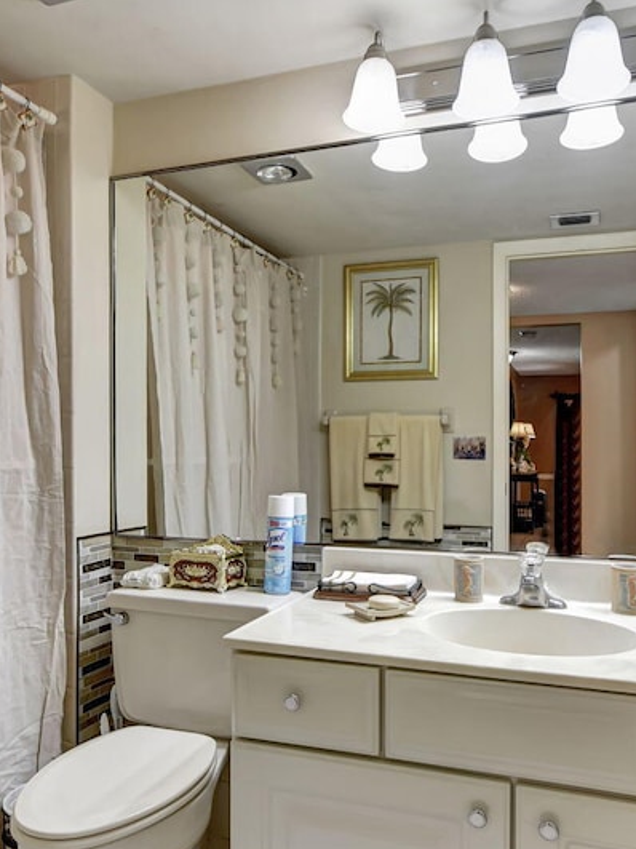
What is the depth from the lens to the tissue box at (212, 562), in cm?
168.8
